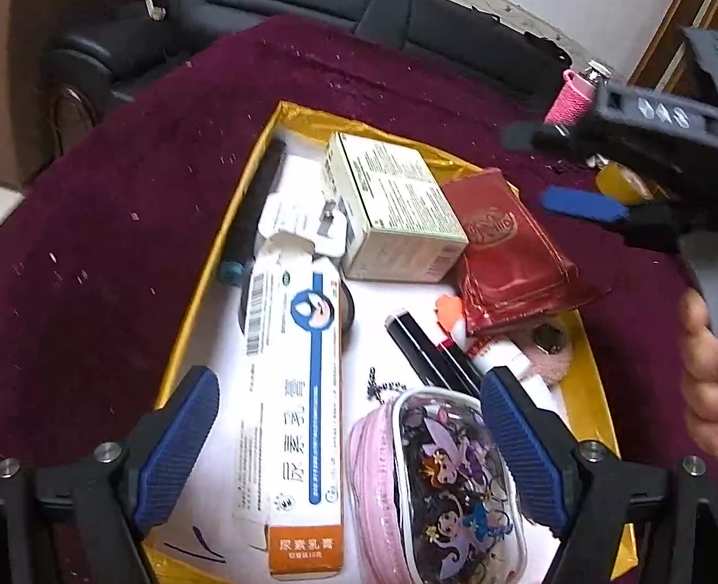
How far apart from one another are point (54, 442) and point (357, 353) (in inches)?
6.11

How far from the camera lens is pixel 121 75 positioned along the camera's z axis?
34.77 inches

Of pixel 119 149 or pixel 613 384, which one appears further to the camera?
pixel 613 384

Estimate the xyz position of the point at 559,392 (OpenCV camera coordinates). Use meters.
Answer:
(0.130, 0.067, 0.223)

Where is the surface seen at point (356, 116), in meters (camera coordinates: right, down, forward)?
(-0.002, -0.191, 0.395)

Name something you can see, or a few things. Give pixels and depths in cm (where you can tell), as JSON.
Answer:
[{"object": "long white ointment box", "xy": [296, 409], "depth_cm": 14.3}, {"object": "brown armchair", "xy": [17, 48]}, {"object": "red foil packet", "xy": [511, 257], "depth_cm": 21.6}, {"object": "pink cartoon pouch", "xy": [441, 498], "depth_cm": 13.1}, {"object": "pale green box", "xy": [394, 209], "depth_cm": 22.4}, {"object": "yellow-rimmed tray", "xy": [239, 194], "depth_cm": 19.0}]

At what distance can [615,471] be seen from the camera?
0.066 m

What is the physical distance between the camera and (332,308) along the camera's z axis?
0.168m

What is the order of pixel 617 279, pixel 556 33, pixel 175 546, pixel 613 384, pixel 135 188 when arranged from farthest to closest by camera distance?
1. pixel 556 33
2. pixel 617 279
3. pixel 613 384
4. pixel 135 188
5. pixel 175 546

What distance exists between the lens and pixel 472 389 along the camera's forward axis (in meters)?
0.196

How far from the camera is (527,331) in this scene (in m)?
0.226

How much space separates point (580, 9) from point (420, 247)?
6.397ft

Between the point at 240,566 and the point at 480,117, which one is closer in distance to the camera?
the point at 240,566

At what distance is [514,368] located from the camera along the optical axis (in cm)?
20.2

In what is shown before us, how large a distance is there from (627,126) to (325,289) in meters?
0.145

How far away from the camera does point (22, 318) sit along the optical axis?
136mm

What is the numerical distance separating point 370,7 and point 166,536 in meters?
1.594

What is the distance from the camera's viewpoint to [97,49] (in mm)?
792
